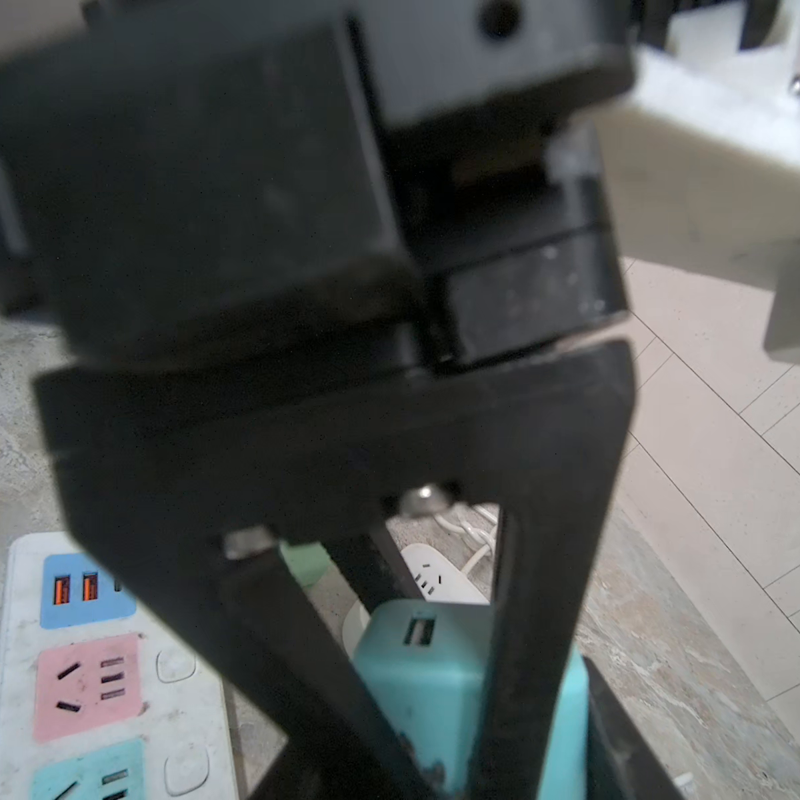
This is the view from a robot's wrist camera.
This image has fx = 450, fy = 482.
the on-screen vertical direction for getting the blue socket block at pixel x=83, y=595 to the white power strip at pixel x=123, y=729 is down
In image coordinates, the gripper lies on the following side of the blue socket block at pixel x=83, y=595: right.
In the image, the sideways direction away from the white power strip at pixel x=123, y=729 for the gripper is right.
